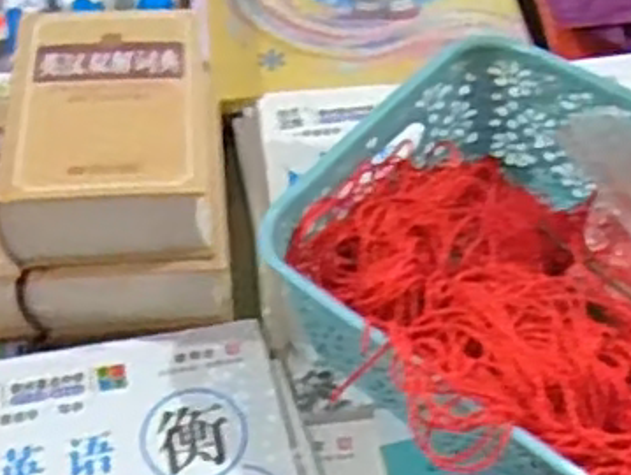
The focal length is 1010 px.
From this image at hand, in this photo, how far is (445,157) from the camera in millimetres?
636

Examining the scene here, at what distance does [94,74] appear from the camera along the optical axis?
1.881 ft

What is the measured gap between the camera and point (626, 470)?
0.434 meters

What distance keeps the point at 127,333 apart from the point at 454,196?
20.7 centimetres

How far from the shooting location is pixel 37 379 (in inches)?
22.40

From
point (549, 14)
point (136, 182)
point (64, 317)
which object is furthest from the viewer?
point (549, 14)

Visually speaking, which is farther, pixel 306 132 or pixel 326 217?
pixel 306 132

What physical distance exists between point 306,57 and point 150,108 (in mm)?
230

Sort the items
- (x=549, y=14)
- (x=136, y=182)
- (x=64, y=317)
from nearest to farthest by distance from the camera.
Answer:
(x=136, y=182) → (x=64, y=317) → (x=549, y=14)

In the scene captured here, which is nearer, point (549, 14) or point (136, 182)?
point (136, 182)

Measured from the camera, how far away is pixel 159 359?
58.1 cm

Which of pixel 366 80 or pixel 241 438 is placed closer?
pixel 241 438

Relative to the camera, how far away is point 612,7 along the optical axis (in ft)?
2.538

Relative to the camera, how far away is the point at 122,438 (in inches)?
21.64

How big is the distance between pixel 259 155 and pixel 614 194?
25.4 cm

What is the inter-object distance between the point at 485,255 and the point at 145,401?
0.674 feet

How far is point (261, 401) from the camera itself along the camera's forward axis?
0.567 meters

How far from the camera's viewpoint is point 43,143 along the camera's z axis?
53.5cm

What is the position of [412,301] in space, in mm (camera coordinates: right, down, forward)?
(50, 33, 519)

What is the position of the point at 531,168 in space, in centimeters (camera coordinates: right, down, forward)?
(13.8, -4.4, 64.2)

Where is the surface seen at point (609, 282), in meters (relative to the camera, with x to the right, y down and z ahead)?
(0.160, 0.024, 0.551)

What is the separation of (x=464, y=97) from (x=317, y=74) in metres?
0.160

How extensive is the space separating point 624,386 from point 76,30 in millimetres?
364
